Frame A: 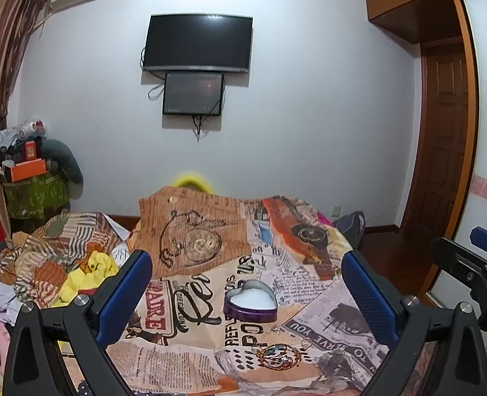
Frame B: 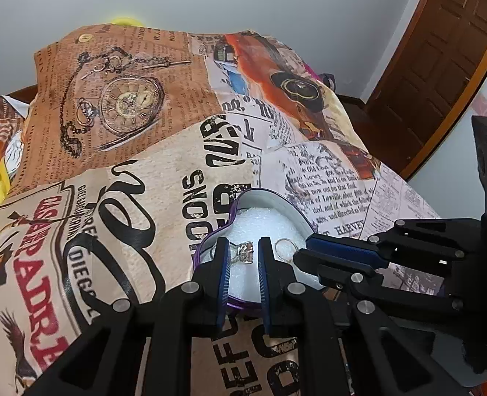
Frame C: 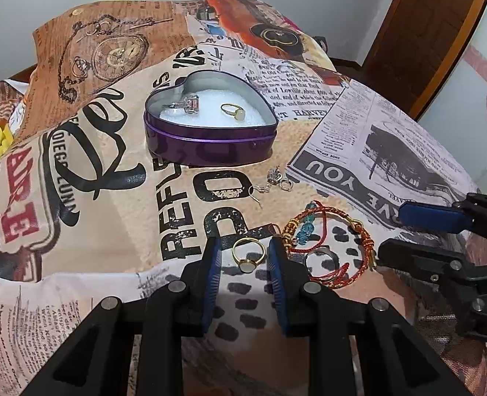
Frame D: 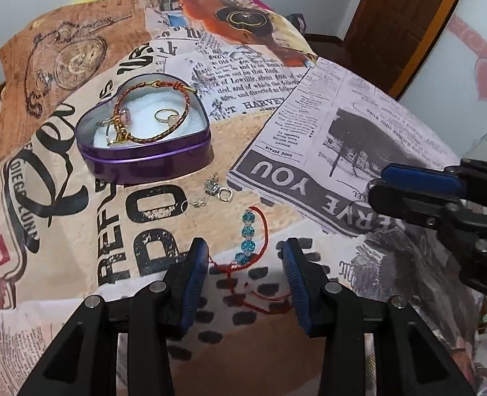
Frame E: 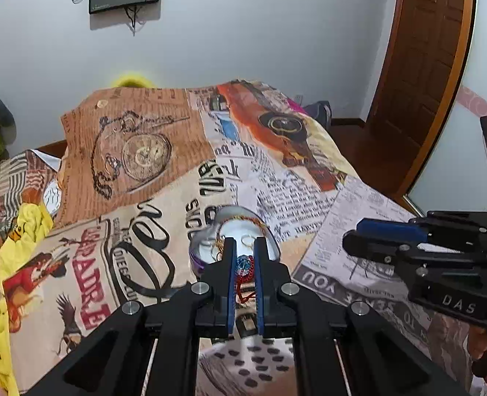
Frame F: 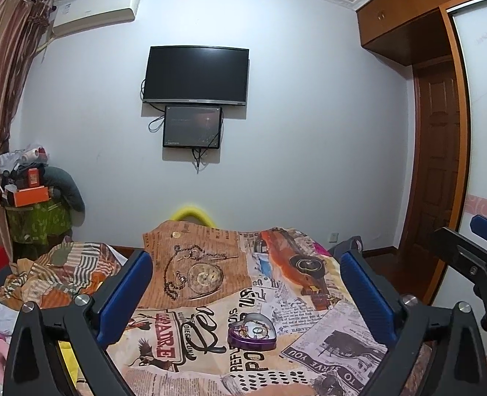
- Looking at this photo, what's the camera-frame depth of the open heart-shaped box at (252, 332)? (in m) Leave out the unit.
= 0.42
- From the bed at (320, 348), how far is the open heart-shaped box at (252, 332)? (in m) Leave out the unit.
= 0.15
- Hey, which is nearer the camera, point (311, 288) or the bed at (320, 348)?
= bed at (320, 348)
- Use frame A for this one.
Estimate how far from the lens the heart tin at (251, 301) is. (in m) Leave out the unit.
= 0.41
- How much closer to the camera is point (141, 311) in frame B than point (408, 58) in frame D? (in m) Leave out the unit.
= 1.07
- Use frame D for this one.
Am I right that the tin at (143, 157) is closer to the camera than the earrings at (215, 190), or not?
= Yes
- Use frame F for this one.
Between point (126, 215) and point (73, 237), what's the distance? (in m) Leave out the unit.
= 0.61
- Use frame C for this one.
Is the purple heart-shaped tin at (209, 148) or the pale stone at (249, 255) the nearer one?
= pale stone
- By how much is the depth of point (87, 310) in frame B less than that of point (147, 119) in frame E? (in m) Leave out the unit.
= 0.41
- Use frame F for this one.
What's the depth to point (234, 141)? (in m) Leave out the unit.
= 1.59
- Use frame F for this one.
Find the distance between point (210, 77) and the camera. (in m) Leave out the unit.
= 1.40
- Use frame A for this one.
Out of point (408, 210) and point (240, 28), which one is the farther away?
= point (408, 210)
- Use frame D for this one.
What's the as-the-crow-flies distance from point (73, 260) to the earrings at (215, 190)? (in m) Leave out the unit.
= 0.12
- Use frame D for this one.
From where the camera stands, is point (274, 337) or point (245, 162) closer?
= point (274, 337)
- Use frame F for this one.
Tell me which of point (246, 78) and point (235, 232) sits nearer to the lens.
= point (235, 232)
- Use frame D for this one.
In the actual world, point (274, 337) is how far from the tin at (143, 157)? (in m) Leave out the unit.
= 0.13
